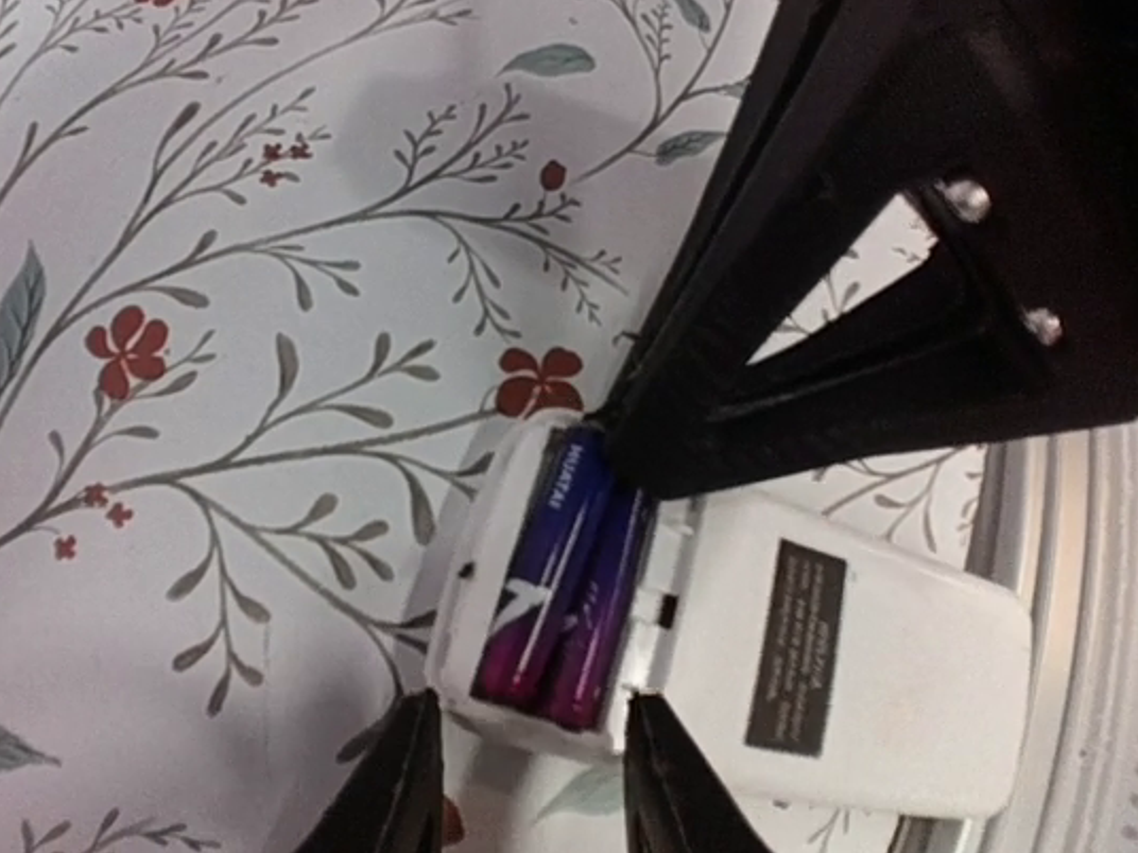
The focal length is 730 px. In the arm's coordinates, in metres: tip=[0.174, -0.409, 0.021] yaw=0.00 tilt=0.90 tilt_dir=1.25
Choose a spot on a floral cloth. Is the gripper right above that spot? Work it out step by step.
Floral cloth: at (285, 172)
Going straight down, the gripper lands at: (528, 720)
Offset right in the picture: about -0.044 m
Offset up in the picture: about 0.094 m
Picture right, in the arm's axes = (cos(yaw), sin(yaw)) = (cos(0.00), sin(0.00)) = (1.000, 0.000)
Picture up, in the arm's axes = (-sin(yaw), cos(yaw)) = (0.000, 1.000)
Move = offset right * picture right + offset up * picture up = -0.044 * (1.000, 0.000) + 0.094 * (0.000, 1.000) = (-0.044, 0.094) m
Target = tip + move = (0.174, -0.409) + (-0.044, 0.094) = (0.130, -0.315) m
Length of the move = sqrt((-0.044)^2 + 0.094^2) = 0.104 m
Lined up (within 0.02 m)? 0.104 >= 0.02, so no
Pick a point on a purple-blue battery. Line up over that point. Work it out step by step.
Purple-blue battery: at (548, 565)
Going straight down, the gripper lands at: (528, 720)
Offset right in the picture: about 0.002 m
Offset up in the picture: about 0.023 m
Picture right, in the arm's axes = (cos(yaw), sin(yaw)) = (cos(0.00), sin(0.00)) = (1.000, 0.000)
Picture up, in the arm's axes = (-sin(yaw), cos(yaw)) = (0.000, 1.000)
Move = offset right * picture right + offset up * picture up = 0.002 * (1.000, 0.000) + 0.023 * (0.000, 1.000) = (0.002, 0.023) m
Target = tip + move = (0.174, -0.409) + (0.002, 0.023) = (0.176, -0.386) m
Length of the move = sqrt(0.002^2 + 0.023^2) = 0.023 m
Lined up before the move (within 0.02 m)? 0.023 >= 0.02, so no
